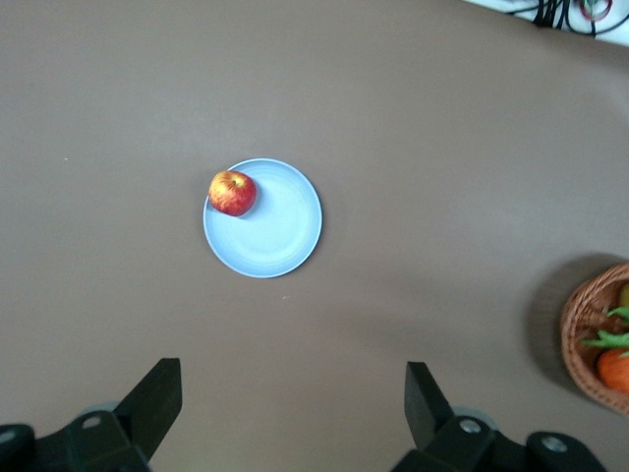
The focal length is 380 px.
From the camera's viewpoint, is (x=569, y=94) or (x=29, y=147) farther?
(x=29, y=147)

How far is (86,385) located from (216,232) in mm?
388

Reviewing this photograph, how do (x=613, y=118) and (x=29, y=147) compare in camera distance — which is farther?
(x=29, y=147)

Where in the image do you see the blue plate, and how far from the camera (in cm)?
[280, 236], 66.3 cm

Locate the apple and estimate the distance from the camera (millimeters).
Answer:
[232,192], 585 millimeters

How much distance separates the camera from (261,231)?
0.664 meters

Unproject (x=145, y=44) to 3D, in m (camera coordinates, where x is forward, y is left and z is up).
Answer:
(0.654, 0.297, 0.338)

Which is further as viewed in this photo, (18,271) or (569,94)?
(18,271)

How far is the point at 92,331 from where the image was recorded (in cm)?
69.7

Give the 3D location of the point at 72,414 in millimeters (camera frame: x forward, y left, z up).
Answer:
(712, 463, -329)

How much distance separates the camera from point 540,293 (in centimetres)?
66.1

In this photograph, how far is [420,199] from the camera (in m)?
0.656

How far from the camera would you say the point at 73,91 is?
66.5 centimetres

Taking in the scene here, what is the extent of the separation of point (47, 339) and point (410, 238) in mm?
690

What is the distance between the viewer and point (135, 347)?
0.697 metres

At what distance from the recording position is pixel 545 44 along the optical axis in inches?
24.76

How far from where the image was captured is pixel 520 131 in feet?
2.103

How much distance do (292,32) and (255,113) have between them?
0.149 metres

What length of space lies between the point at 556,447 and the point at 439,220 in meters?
0.590
